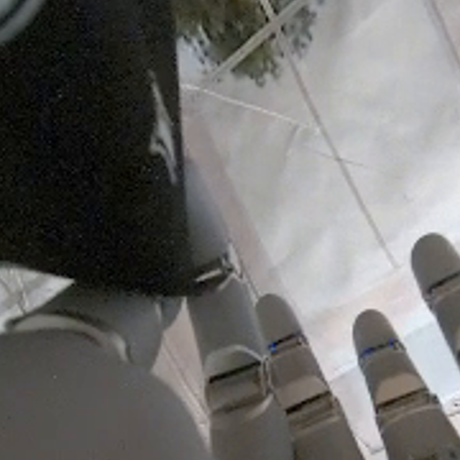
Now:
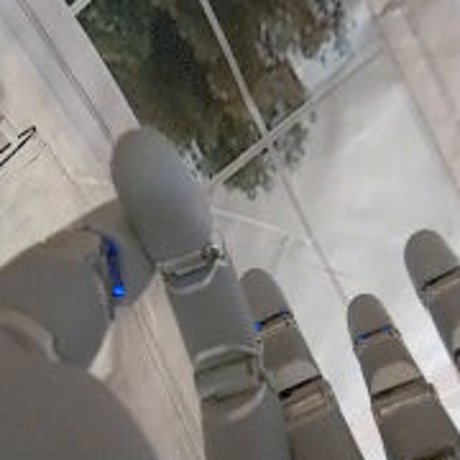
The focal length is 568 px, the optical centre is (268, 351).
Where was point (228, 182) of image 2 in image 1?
[236, 70]
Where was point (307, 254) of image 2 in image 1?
[317, 143]
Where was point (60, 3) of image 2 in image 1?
out of view
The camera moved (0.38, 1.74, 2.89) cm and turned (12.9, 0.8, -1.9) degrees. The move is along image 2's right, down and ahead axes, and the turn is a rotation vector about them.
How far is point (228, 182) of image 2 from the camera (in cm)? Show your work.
In image 1: (236, 70)
Lens distortion: small, but non-square pixels can throw off triangulation
Depth by eye ≈ 35.7 cm
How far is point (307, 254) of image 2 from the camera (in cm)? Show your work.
In image 1: (317, 143)
Lens distortion: small, but non-square pixels can throw off triangulation
Depth by eye ≈ 34.4 cm
